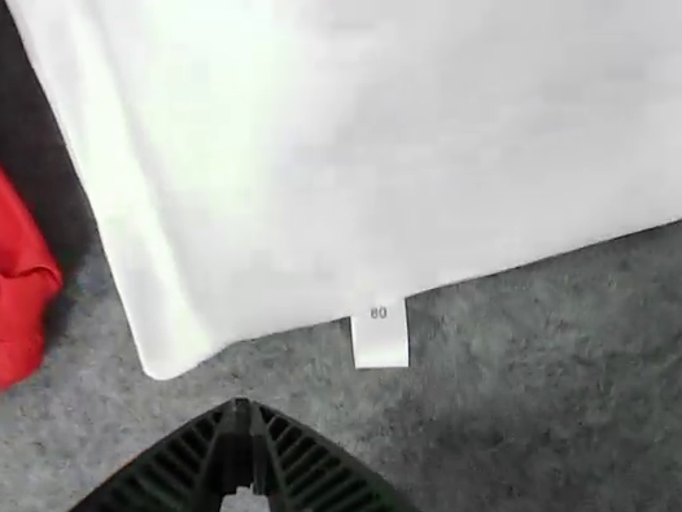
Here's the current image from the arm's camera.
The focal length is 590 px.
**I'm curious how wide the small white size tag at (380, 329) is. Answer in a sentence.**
It's about 1.6 cm across.

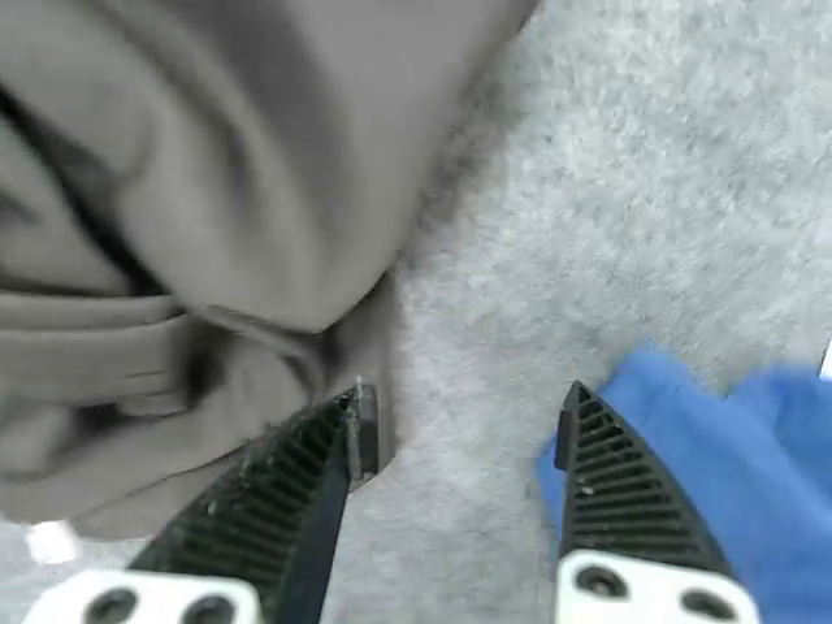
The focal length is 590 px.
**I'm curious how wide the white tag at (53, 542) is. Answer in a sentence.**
It's about 1.5 cm across.

